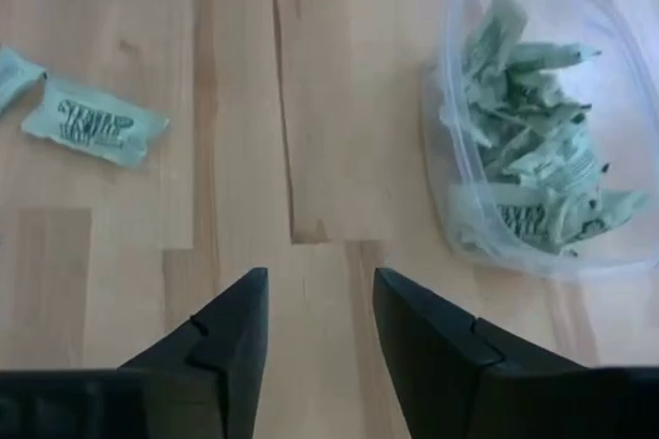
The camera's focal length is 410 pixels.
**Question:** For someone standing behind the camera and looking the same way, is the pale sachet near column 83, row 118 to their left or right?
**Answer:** left

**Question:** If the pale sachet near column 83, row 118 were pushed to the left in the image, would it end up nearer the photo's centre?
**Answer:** no

